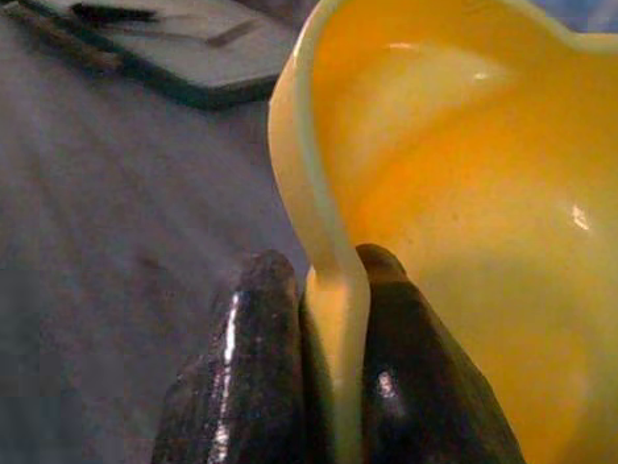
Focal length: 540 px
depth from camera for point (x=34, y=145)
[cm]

Depth: 30.8 centimetres.

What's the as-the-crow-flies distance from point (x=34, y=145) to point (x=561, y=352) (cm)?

I get 29.4 centimetres.

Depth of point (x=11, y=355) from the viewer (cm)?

Maybe 19.1 centimetres.

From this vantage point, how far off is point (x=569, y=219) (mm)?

I'd estimate 140 millimetres.

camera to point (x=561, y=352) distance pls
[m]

Somewhere near 0.138 metres.

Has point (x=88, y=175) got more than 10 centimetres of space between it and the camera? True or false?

True

